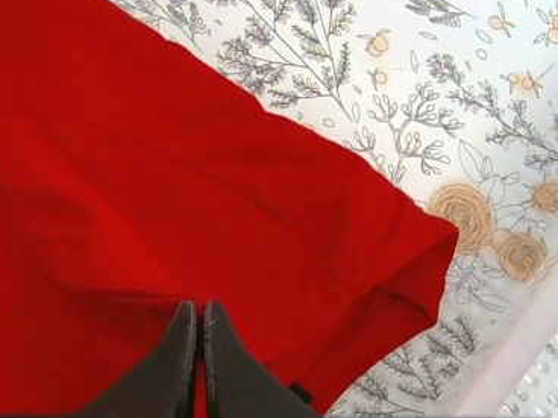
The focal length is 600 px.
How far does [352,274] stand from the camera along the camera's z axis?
29.7cm

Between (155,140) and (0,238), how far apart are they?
0.09 meters

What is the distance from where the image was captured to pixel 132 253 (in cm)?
26.7

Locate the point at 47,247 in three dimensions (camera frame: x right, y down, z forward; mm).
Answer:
(-106, 18, 263)

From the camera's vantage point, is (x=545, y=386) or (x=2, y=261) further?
(x=545, y=386)

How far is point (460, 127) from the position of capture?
0.35 metres

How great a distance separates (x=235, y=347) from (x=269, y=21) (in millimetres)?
261

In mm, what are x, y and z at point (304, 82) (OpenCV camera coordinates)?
(13, -69, 334)

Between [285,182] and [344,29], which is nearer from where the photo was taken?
[285,182]

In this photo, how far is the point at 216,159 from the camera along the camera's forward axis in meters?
0.30

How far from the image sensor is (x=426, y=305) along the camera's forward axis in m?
0.31

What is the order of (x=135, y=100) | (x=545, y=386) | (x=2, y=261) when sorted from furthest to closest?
1. (x=545, y=386)
2. (x=135, y=100)
3. (x=2, y=261)

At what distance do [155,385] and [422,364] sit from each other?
25.1cm

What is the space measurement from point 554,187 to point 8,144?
29.5 cm

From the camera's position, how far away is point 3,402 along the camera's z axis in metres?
0.26

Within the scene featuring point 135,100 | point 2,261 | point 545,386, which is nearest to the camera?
point 2,261

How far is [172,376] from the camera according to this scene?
0.307ft

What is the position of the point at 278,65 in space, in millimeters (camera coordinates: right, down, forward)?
(-1, -78, 333)

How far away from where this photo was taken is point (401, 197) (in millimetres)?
317

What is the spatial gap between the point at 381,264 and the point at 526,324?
97mm

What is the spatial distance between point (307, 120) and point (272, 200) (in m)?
0.06

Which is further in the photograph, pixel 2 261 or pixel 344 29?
pixel 344 29

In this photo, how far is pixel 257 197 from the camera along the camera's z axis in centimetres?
30.2
